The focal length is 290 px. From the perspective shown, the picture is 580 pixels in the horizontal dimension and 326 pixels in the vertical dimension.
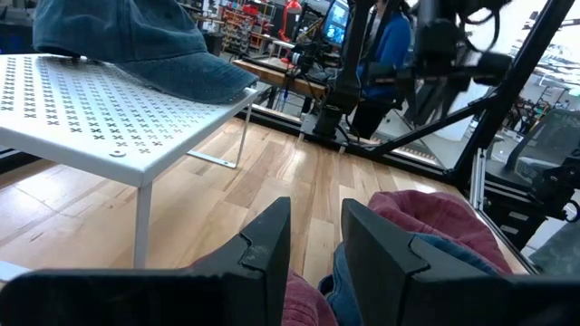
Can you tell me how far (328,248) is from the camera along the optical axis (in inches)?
15.03

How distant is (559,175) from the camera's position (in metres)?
0.742

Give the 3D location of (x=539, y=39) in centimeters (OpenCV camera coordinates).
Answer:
(53.2, -27.2, 62.4)

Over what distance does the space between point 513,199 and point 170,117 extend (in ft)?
2.814

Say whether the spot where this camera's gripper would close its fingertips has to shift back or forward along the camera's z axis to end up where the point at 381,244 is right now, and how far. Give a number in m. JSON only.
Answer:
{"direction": "back", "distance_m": 0.039}

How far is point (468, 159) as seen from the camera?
29.08 inches

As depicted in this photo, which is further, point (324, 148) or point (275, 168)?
point (324, 148)

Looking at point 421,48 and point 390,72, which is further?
point 390,72

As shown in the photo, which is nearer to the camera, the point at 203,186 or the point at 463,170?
the point at 203,186

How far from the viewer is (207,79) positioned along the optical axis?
33.9cm

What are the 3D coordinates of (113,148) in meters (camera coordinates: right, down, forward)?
(-0.112, -0.011, 0.183)

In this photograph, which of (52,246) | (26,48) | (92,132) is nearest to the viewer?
(92,132)

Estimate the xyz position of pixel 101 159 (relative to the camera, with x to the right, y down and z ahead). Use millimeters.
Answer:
(-111, -4, 170)

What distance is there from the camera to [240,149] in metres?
0.510

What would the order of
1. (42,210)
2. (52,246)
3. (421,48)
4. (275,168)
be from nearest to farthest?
1. (52,246)
2. (42,210)
3. (421,48)
4. (275,168)

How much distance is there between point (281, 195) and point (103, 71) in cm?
28.7

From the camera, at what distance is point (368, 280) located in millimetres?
80

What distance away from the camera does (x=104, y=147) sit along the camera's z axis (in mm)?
182

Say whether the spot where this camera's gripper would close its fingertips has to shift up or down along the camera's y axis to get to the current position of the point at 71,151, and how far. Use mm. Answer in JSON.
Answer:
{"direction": "up", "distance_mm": 28}

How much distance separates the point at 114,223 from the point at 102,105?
0.138m

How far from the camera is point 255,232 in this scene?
7.6 centimetres

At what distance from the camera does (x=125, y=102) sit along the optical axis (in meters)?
0.262

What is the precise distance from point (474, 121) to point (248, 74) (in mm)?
677

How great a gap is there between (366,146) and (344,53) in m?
0.238

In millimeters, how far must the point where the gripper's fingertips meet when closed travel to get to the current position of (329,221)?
342

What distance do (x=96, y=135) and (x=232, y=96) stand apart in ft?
0.585

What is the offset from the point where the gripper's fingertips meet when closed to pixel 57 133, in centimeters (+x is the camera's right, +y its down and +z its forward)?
(-15.7, -3.9, 7.3)
